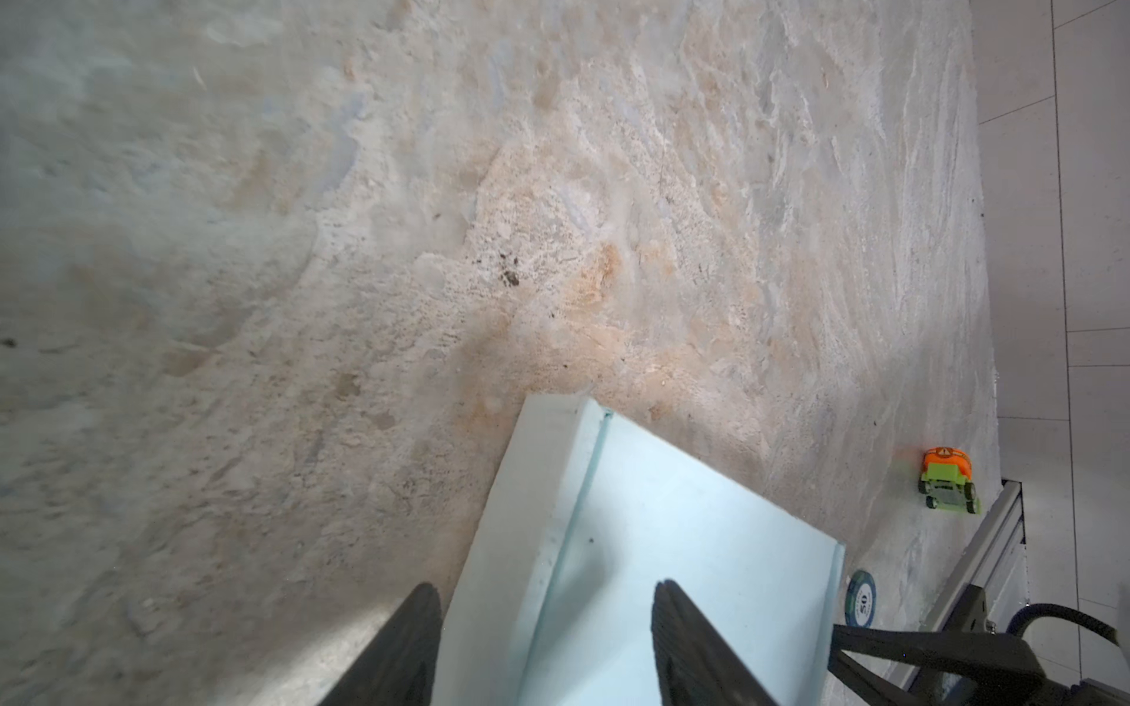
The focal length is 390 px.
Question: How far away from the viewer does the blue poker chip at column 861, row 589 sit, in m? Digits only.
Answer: 0.271

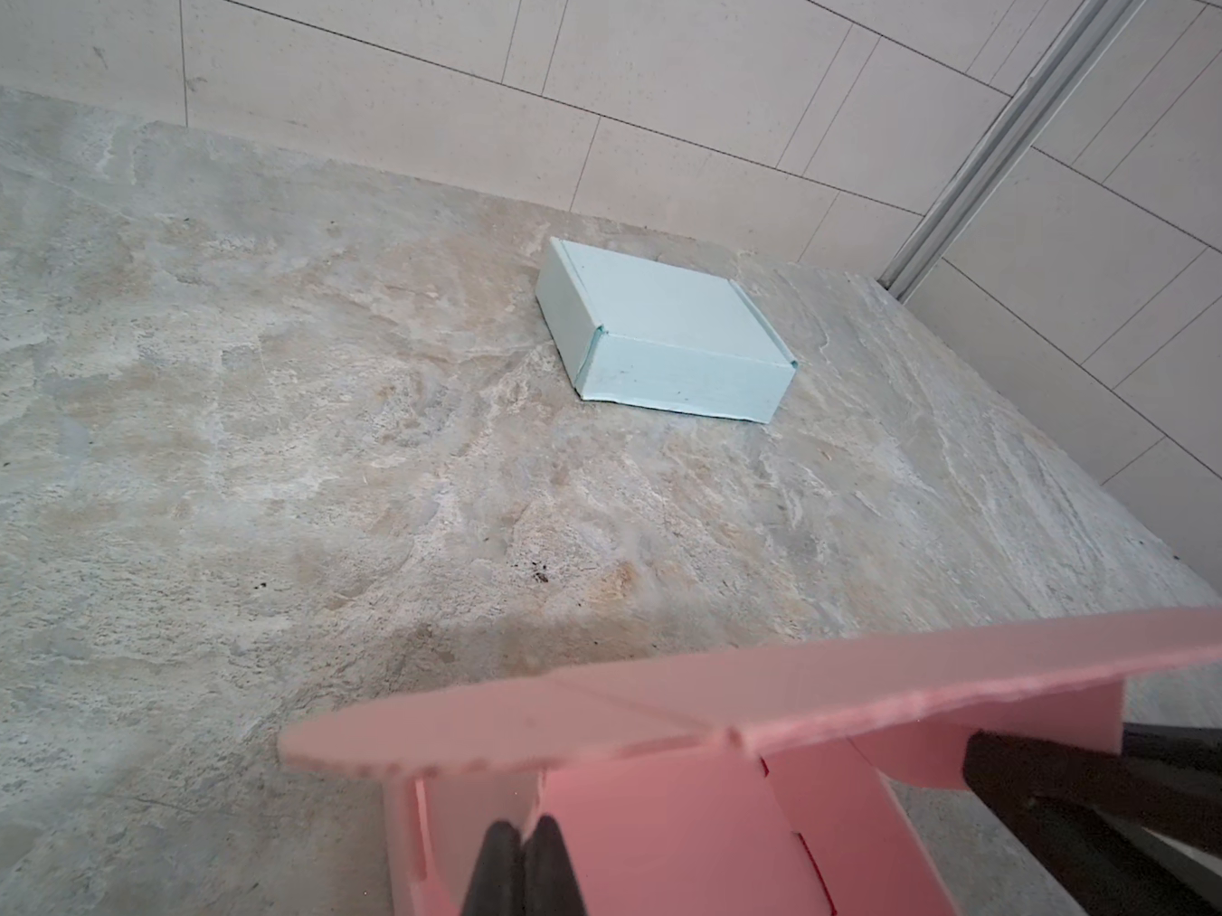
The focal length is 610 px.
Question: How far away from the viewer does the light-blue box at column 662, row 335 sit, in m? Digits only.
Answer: 0.368

